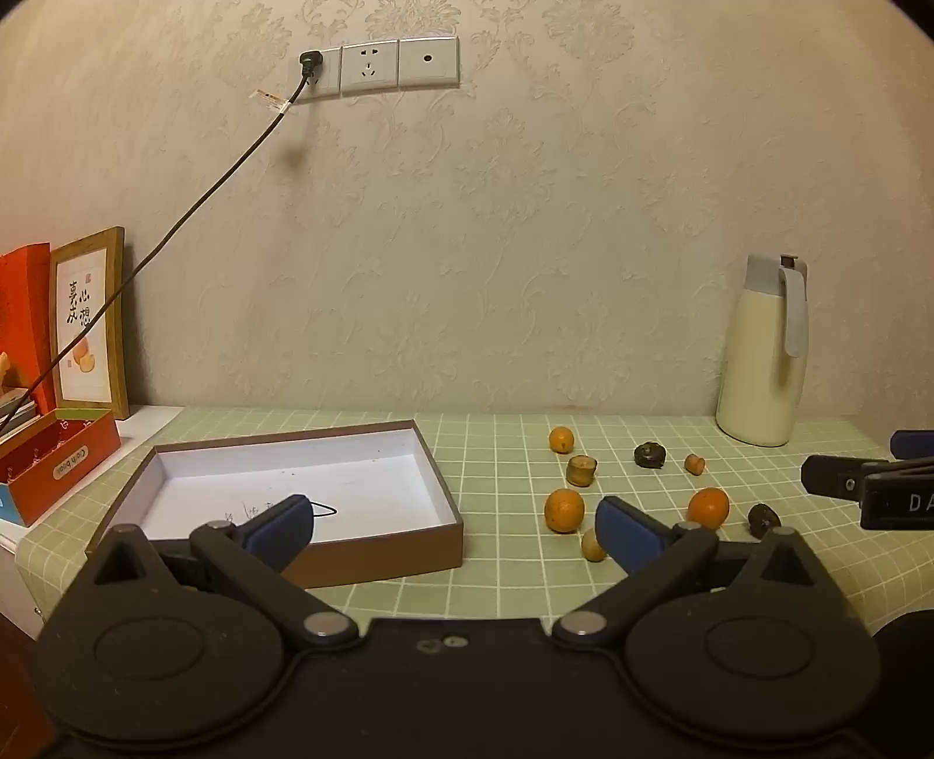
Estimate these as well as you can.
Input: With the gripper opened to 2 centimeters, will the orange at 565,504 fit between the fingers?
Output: No.
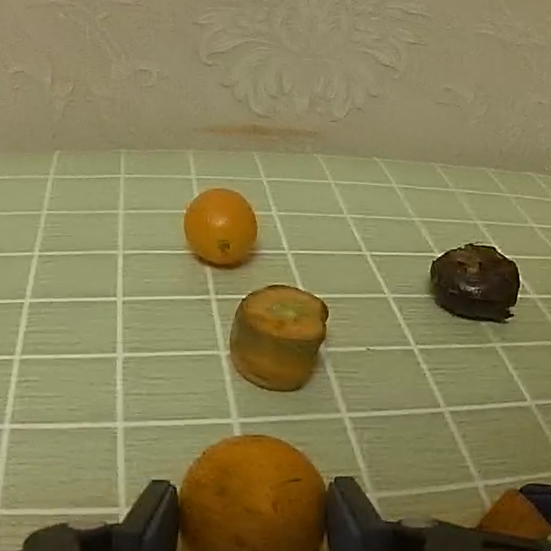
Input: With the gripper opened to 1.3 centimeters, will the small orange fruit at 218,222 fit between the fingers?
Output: No.
